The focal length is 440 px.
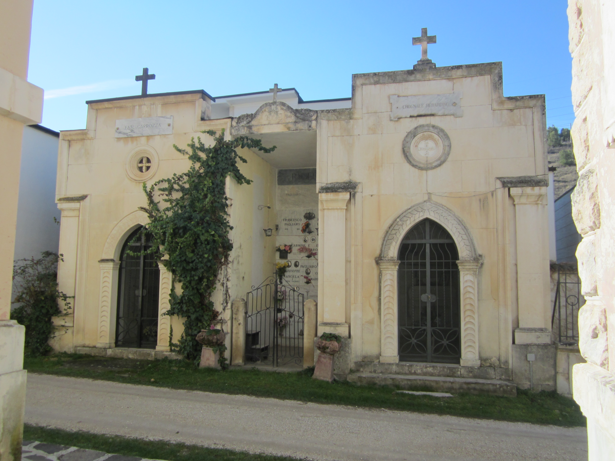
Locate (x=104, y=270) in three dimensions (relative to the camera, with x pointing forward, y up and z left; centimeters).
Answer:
(984, -90, 454)

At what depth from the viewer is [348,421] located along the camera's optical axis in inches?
237

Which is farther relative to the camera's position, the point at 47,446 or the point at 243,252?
the point at 243,252

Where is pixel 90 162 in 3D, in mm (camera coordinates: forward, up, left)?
(10219, 1576, 5036)

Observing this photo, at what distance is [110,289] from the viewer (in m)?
9.77

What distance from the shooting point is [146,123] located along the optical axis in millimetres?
9992

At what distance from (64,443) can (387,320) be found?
533 centimetres

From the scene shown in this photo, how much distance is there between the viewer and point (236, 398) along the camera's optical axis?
698 cm

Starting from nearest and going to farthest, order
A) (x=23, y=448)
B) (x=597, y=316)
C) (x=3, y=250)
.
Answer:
(x=597, y=316)
(x=3, y=250)
(x=23, y=448)

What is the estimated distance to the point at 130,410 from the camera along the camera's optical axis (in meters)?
6.31

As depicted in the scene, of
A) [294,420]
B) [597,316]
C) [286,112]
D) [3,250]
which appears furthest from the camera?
[286,112]

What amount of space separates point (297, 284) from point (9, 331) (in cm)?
785

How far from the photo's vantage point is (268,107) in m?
9.22

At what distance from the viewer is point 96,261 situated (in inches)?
392

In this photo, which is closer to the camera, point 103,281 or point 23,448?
point 23,448

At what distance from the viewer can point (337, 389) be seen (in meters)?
7.39

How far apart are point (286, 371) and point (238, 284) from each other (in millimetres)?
2209

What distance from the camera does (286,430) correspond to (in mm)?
5602

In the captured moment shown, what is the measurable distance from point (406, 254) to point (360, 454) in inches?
168

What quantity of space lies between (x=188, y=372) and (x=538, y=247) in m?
6.79

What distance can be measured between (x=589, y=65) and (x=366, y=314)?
19.8 feet

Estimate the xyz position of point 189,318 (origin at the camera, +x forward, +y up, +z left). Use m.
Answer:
(9.10, -1.81, 2.44)
